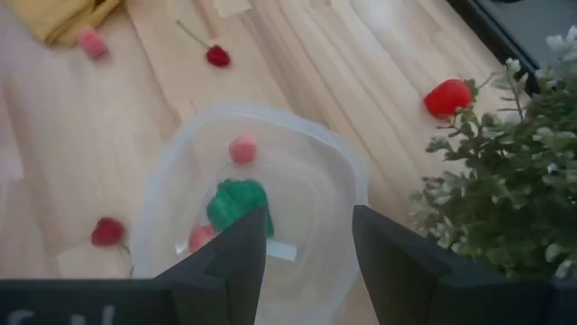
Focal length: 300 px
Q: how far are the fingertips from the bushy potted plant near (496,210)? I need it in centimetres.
My estimate: 10.6 centimetres.
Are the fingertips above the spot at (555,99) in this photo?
No.
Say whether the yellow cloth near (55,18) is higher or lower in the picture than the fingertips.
The yellow cloth near (55,18) is higher in the picture.
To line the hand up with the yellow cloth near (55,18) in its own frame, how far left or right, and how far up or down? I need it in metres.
It's 0.250 metres to the left and 0.091 metres up in the gripper's frame.
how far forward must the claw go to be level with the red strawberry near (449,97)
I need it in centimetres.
The red strawberry near (449,97): 22.0 centimetres.
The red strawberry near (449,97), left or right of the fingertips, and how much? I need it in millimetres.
Close to 161 millimetres to the right.
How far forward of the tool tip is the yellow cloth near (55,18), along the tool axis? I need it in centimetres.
Looks like 23.8 centimetres.
